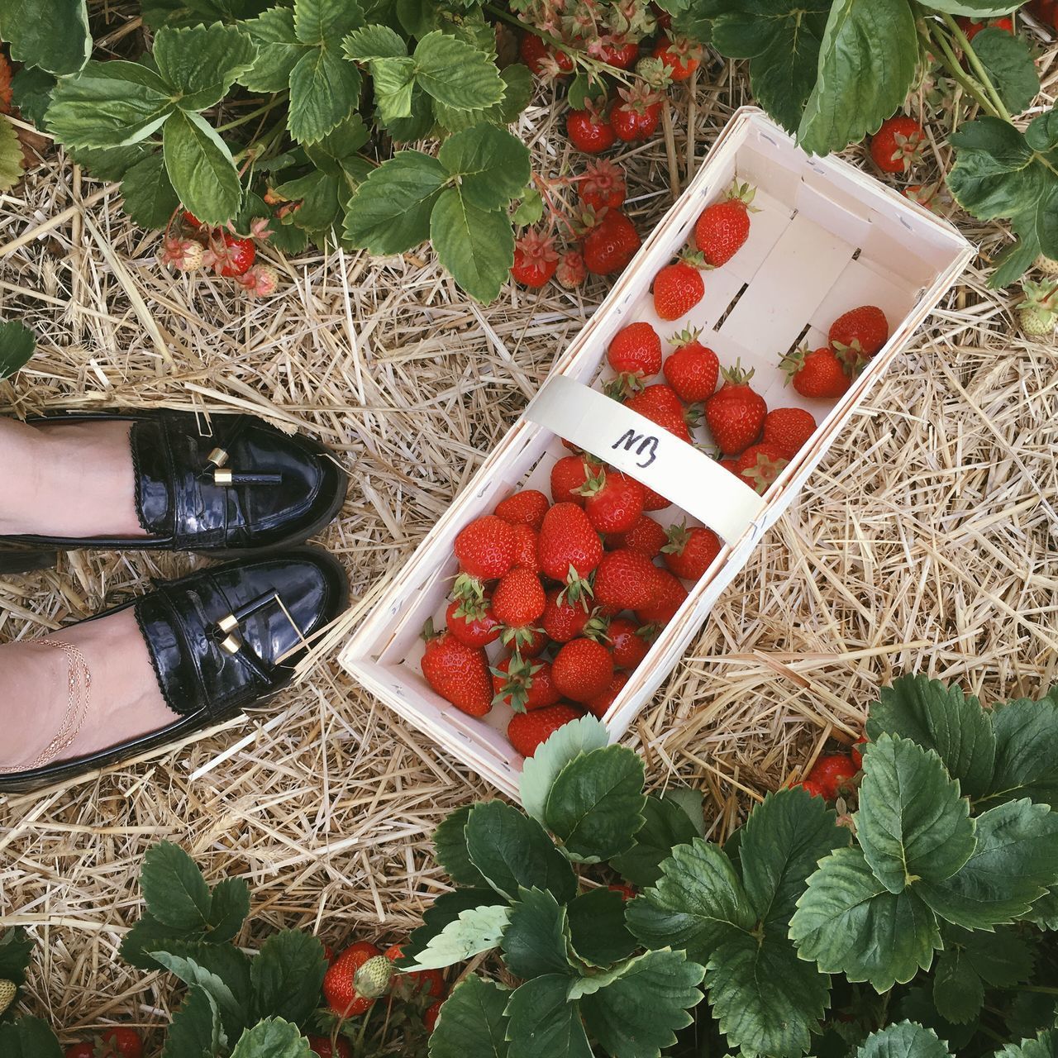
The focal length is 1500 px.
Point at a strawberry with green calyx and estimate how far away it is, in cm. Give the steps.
Position in the image: (456, 672)
Opposite edges: (431, 621), (472, 713)
Apparent span = √((472 − 431)² + (713 − 621)²) = 101 px
Real span ≈ 5.9 cm
Distance from the camera = focal length × real span / apparent span = 1500 × 5.9 / 101 = 87.6 cm
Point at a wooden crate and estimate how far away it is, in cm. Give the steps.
Position in the image: (737, 320)
Opposite edges: (404, 717), (875, 182)
Apparent span = √((875 − 404)² + (717 − 182)²) = 713 px
Real span ≈ 41.2 cm
Distance from the camera = focal length × real span / apparent span = 1500 × 41.2 / 713 = 86.7 cm
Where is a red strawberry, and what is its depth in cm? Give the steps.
Position in the image: (569, 548)
Opposite edges: (562, 503), (577, 600)
Apparent span = √((577 − 562)² + (600 − 503)²) = 98 px
Real span ≈ 5.5 cm
Distance from the camera = focal length × real span / apparent span = 1500 × 5.5 / 98 = 84.2 cm
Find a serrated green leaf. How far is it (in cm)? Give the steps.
Position in the image: (911, 815)
Opposite edges: (888, 734), (930, 880)
Apparent span = √((930 − 888)² + (880 − 734)²) = 152 px
Real span ≈ 7.3 cm
Distance from the camera = focal length × real span / apparent span = 1500 × 7.3 / 152 = 72.0 cm
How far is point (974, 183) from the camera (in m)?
0.79
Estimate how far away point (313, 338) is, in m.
0.97
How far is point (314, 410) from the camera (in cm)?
96.7
